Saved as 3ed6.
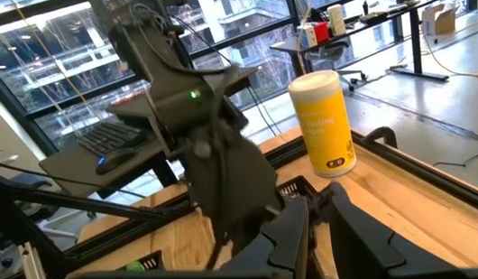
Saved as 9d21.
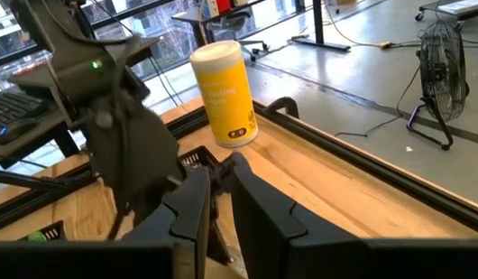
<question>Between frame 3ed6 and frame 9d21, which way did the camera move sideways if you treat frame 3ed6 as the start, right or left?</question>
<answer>Right</answer>
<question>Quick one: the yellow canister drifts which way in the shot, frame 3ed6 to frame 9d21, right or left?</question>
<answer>Left</answer>
